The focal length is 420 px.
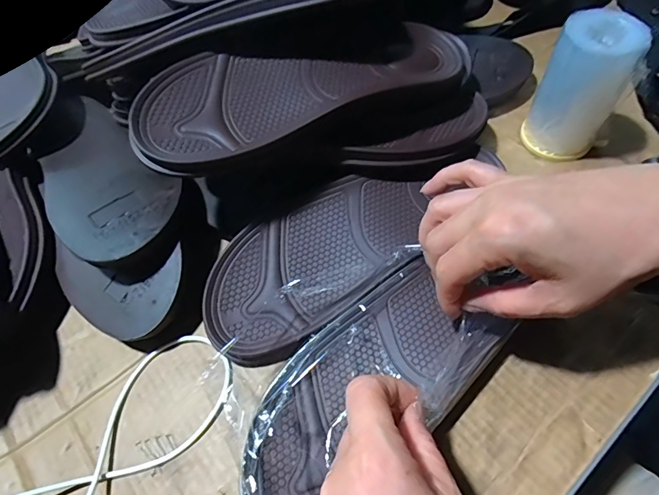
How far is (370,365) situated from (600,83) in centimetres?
27.4

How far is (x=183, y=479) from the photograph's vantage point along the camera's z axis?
0.276 m

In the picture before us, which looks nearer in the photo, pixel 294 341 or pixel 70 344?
pixel 294 341

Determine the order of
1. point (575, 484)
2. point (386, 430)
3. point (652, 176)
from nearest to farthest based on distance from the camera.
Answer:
1. point (386, 430)
2. point (652, 176)
3. point (575, 484)

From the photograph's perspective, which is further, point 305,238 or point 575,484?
point 305,238

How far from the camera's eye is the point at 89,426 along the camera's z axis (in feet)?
0.988

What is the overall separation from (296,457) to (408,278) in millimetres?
143

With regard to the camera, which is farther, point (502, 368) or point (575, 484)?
point (502, 368)

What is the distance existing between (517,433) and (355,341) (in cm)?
11.8

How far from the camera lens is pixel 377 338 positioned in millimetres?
296

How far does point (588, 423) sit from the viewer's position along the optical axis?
0.875 ft

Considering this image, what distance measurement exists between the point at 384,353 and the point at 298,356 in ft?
0.198

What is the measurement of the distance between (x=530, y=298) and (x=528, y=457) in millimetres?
109

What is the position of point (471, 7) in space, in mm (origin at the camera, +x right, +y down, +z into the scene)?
(171, -288, 507)

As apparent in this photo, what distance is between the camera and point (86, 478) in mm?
276

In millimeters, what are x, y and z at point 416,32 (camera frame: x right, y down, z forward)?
(75, -186, 365)

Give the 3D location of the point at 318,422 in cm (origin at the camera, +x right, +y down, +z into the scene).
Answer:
(-0.7, 11.5, 27.6)

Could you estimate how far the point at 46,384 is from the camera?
31.8 cm

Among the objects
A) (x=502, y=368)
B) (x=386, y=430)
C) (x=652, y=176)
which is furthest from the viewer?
(x=502, y=368)

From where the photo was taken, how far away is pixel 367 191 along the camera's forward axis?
0.344m

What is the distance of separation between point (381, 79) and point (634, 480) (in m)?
0.422

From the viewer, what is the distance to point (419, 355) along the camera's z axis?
28.5 cm

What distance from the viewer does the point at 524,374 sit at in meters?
0.288
